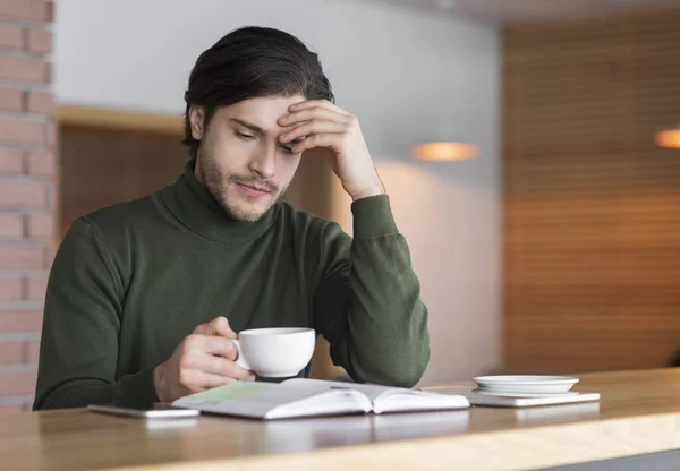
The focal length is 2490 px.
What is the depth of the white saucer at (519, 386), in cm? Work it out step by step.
Edge pixels: (473, 381), (578, 381)
Real span ≈ 13.4 cm
Span in pixels = 578 − 473 = 105 px
Distance from the camera = focal length × real span / span in pixels = 2490 × 13.4 / 105 = 317.8 cm
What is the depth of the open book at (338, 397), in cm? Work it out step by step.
Edge pixels: (173, 406), (460, 395)
Real span ≈ 34.4 cm
Span in pixels = √((460 − 173)² + (406 − 395)²) = 287 px
Distance from the camera = focal length × real span / span in pixels = 2490 × 34.4 / 287 = 298.5 cm
